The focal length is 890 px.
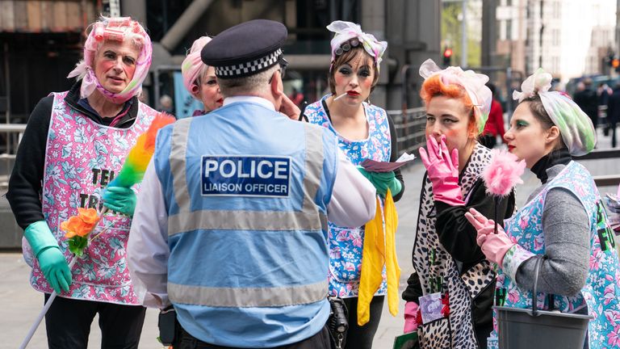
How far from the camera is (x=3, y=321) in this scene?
6672 mm

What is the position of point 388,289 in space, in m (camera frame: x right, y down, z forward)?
(0.35, 0.51, 3.97)

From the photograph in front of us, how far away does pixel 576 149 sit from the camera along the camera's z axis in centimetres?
327

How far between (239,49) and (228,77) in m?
0.11

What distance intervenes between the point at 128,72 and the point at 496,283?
6.04 feet

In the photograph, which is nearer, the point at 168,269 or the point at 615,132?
the point at 168,269

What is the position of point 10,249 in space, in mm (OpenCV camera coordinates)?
(-3132, 782, 9320)

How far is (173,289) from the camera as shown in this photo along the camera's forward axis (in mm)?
2734

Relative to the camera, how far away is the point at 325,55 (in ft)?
82.5

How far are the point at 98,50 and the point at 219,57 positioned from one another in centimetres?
148

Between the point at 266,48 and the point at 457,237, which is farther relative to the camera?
the point at 457,237

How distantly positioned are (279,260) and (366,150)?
160cm

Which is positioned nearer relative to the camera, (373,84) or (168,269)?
(168,269)

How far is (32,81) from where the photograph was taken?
2370 centimetres

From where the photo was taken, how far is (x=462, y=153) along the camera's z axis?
370 centimetres

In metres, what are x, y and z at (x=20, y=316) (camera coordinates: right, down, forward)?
(-2.21, 1.08, 6.81)

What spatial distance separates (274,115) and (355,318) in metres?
1.61

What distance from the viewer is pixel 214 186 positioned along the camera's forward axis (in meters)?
2.61

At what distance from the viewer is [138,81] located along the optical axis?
13.1ft

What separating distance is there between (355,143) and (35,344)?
10.4ft

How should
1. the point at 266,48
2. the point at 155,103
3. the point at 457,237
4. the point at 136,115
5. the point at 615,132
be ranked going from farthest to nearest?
the point at 615,132 > the point at 155,103 > the point at 136,115 > the point at 457,237 > the point at 266,48

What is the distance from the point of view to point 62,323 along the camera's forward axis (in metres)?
3.86

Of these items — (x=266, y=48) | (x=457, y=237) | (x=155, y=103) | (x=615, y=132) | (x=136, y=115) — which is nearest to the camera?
(x=266, y=48)
